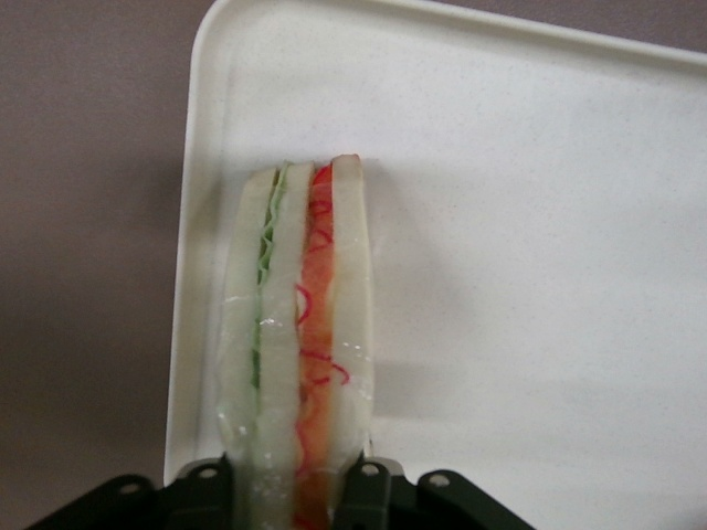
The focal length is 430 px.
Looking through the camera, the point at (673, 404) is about 0.20 m away.
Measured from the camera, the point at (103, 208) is 0.20 m away.
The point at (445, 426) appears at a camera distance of 0.21 m.
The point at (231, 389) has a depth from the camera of 0.13 m.
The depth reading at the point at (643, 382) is 0.20 m.
